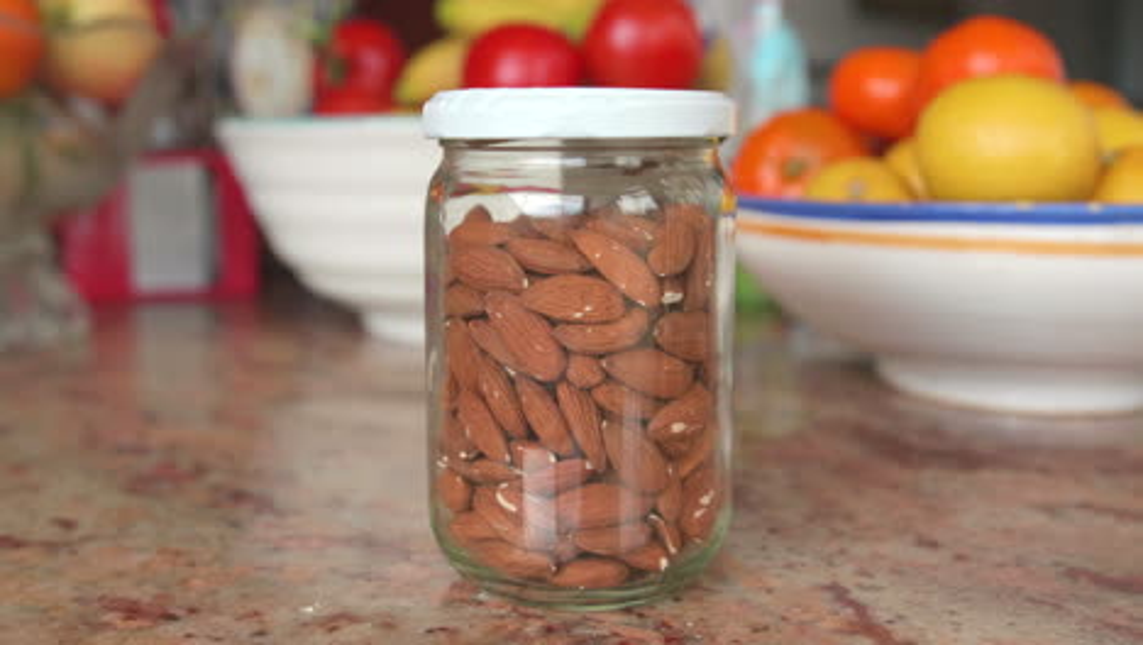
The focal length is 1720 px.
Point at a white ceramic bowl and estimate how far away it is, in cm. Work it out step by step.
Location: (345, 208)
Edges: (277, 120), (423, 335)
Apparent span = sqrt((423 - 277)^2 + (335 - 120)^2) = 260 px
Physical span ≈ 11.4 cm
Distance = focal length * physical span / apparent span = 1720 * 11.4 / 260 = 75.4 cm
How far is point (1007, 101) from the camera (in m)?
0.589
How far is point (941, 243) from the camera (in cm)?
58.6
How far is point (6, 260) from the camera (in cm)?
77.9
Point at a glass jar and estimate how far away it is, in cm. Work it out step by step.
Location: (582, 343)
Edges: (577, 89), (582, 607)
Apparent span = sqrt((582 - 577)^2 + (607 - 89)^2) = 518 px
Physical span ≈ 12.7 cm
Distance = focal length * physical span / apparent span = 1720 * 12.7 / 518 = 42.2 cm
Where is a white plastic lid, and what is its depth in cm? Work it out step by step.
Location: (577, 113)
Edges: (423, 116), (733, 113)
Apparent span = sqrt((733 - 423)^2 + (116 - 113)^2) = 310 px
Physical span ≈ 7.3 cm
Distance = focal length * physical span / apparent span = 1720 * 7.3 / 310 = 40.5 cm
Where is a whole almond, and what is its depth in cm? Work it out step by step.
Location: (575, 299)
Edges: (523, 294), (626, 306)
Apparent span = sqrt((626 - 523)^2 + (306 - 294)^2) = 104 px
Physical span ≈ 2.5 cm
Distance = focal length * physical span / apparent span = 1720 * 2.5 / 104 = 41.3 cm
